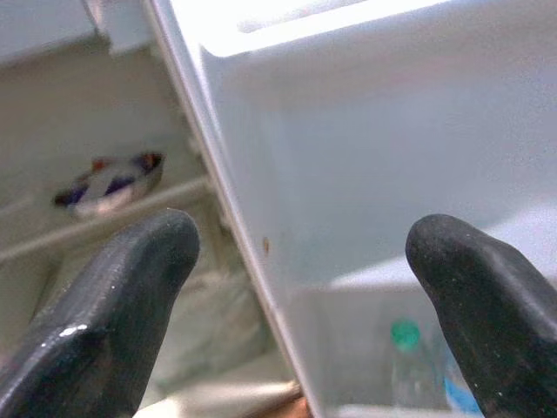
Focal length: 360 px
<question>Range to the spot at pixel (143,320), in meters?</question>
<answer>0.072 m.</answer>
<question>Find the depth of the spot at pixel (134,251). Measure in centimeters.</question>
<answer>7.1 cm.</answer>
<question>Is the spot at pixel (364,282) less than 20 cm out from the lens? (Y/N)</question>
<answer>N.</answer>
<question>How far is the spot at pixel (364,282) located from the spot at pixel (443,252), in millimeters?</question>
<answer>280 mm.</answer>
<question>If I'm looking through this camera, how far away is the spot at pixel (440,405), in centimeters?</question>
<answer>45.1 cm.</answer>
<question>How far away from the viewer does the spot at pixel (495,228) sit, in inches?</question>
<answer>13.9 in.</answer>
